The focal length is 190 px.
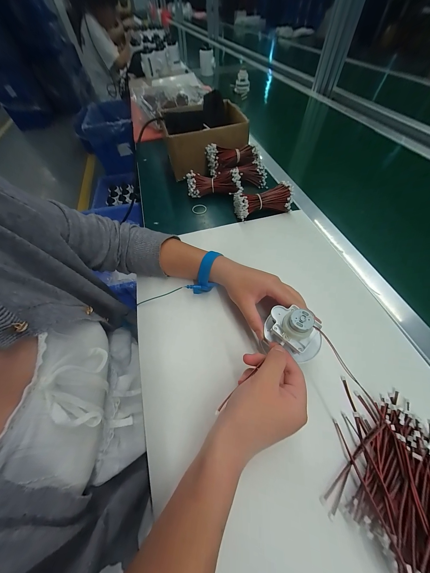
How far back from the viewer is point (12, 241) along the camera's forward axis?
7.43 inches

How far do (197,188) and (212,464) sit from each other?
0.489 metres

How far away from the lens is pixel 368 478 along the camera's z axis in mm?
194

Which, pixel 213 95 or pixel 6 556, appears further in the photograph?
pixel 213 95

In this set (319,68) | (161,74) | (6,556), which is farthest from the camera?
(161,74)

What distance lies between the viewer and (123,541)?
0.877ft

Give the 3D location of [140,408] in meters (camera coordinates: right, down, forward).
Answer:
(-0.116, 0.190, 0.303)

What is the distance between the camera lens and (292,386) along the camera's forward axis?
197mm

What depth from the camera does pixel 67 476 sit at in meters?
0.168

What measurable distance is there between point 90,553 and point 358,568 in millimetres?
239

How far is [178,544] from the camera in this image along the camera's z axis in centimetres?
15.1

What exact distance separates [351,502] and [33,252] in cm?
40.6

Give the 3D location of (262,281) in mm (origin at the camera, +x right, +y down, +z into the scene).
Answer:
(65, -7, 265)

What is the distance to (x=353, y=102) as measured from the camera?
0.916 metres

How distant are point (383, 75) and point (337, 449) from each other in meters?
1.877

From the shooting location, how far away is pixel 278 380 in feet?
0.633

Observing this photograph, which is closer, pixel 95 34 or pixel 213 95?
pixel 213 95

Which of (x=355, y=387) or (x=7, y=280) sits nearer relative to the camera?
(x=7, y=280)

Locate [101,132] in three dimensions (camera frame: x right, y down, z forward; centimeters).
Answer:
(-72.3, -98.4, 124.1)

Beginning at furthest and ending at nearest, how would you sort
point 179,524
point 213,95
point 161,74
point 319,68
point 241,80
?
point 161,74 > point 319,68 > point 241,80 > point 213,95 > point 179,524

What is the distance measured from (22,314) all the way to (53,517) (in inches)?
6.48

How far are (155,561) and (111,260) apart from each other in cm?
33.2

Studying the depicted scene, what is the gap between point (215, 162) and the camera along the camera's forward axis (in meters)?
0.458
